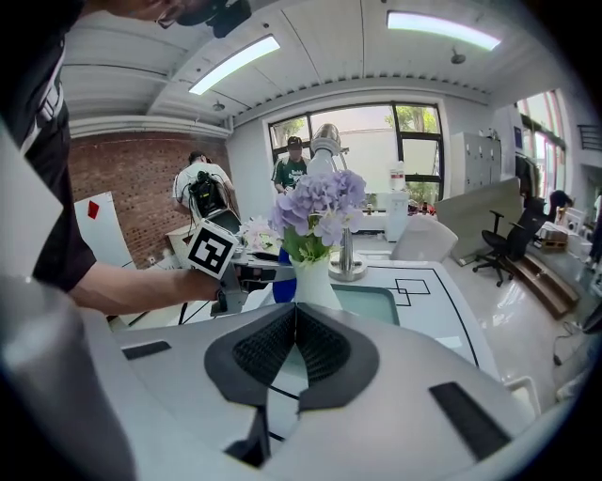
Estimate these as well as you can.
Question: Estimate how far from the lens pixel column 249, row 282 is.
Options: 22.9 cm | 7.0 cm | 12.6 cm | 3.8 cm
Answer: 22.9 cm

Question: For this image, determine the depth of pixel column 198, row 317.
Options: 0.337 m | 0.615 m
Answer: 0.337 m

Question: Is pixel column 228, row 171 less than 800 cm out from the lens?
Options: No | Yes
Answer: Yes

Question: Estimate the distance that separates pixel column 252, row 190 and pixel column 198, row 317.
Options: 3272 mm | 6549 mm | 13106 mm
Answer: 3272 mm

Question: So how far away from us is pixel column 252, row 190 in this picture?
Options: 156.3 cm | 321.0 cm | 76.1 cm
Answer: 321.0 cm

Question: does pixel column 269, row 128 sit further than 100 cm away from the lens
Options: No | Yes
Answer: Yes

